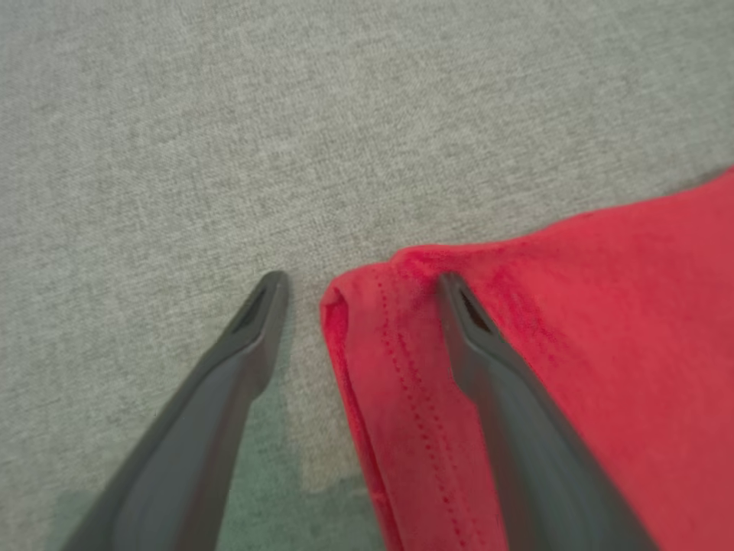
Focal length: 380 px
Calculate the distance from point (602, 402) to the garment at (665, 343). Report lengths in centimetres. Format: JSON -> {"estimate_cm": 2.3}
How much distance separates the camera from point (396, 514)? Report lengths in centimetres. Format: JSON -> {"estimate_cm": 8.9}
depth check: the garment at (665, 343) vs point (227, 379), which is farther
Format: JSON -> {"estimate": "garment at (665, 343)"}
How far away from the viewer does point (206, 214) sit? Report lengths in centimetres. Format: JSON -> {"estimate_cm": 10.3}
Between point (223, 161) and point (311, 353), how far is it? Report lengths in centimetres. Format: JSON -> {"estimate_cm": 6.1}
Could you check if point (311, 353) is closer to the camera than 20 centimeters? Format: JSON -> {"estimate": true}
